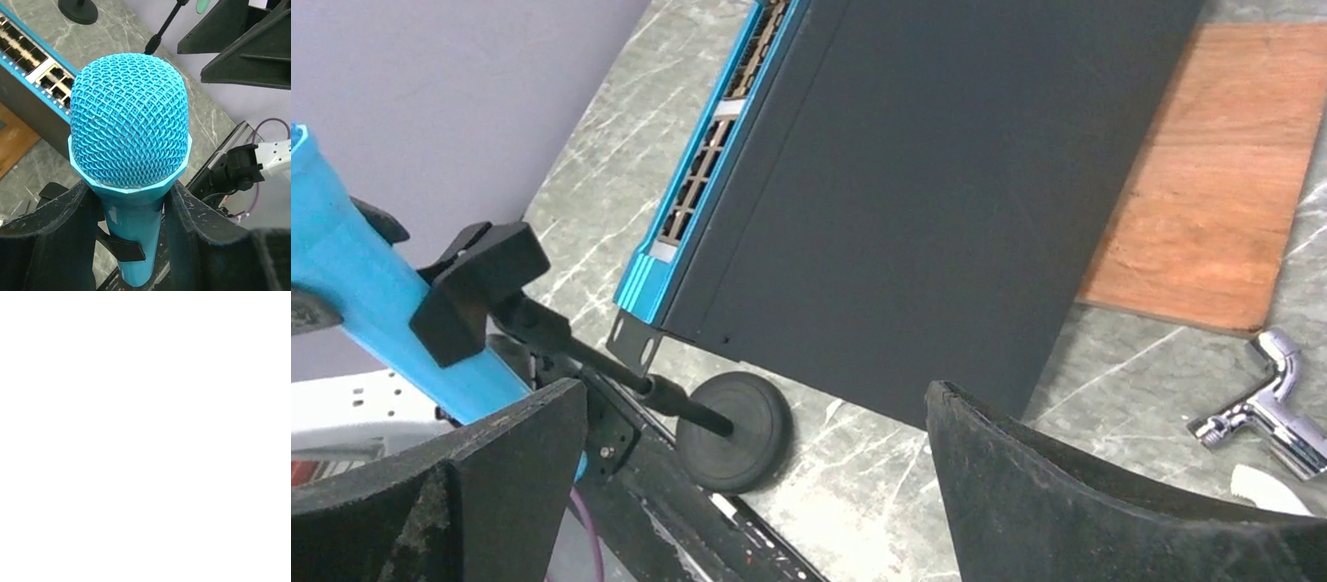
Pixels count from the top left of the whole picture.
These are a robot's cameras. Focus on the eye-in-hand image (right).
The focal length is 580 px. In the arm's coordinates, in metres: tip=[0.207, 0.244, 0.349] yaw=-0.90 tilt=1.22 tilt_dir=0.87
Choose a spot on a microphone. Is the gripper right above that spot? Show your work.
Microphone: at (319, 241)
Going straight down, the gripper lands at: (984, 457)
Error right in the picture ≈ -0.142 m
Error up in the picture ≈ 0.055 m
Picture right, in the arm's axes = (cos(yaw), sin(yaw)) = (cos(-0.90), sin(-0.90)) = (0.622, -0.783)
Picture up, in the arm's axes = (-sin(yaw), cos(yaw)) = (0.783, 0.622)
Move = error right · picture right + error up · picture up = -0.142 · (0.622, -0.783) + 0.055 · (0.783, 0.622) = (-0.045, 0.145) m
Target = tip + move = (0.207, 0.244) + (-0.045, 0.145) = (0.162, 0.389) m
Distance to move = √((-0.045)² + 0.145²) = 0.152 m
Lined up (within 0.02 m)? 0.152 ≥ 0.02, so no
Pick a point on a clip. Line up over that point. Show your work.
Clip: at (473, 288)
Going straight down, the gripper lands at: (984, 457)
Error right in the picture ≈ -0.149 m
Error up in the picture ≈ 0.058 m
Picture right, in the arm's axes = (cos(yaw), sin(yaw)) = (cos(-0.90), sin(-0.90)) = (0.622, -0.783)
Picture up, in the arm's axes = (-sin(yaw), cos(yaw)) = (0.783, 0.622)
Move = error right · picture right + error up · picture up = -0.149 · (0.622, -0.783) + 0.058 · (0.783, 0.622) = (-0.047, 0.153) m
Target = tip + move = (0.207, 0.244) + (-0.047, 0.153) = (0.160, 0.397) m
Distance to move = √((-0.047)² + 0.153²) = 0.160 m
Already lined up (within 0.02 m)? 0.160 ≥ 0.02, so no
